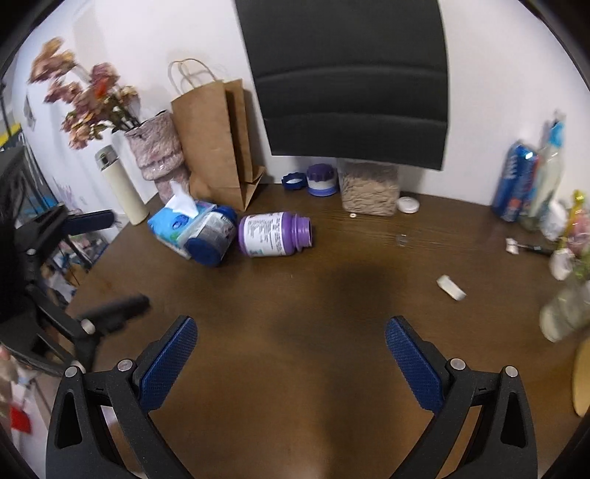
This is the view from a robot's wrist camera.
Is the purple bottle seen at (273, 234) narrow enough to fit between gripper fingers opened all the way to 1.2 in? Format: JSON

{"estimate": false}

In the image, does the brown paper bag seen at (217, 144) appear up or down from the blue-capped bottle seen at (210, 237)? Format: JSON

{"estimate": "up"}

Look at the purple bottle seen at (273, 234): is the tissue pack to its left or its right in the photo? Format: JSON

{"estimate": "left"}

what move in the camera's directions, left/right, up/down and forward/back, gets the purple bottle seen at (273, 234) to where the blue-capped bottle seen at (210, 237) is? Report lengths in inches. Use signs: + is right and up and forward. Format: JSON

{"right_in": -3.8, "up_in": -0.1, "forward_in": 0.8}

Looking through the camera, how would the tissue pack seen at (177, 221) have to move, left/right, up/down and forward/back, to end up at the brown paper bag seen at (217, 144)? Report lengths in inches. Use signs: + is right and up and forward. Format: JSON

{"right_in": 2.6, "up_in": 5.8, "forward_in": 0.4}

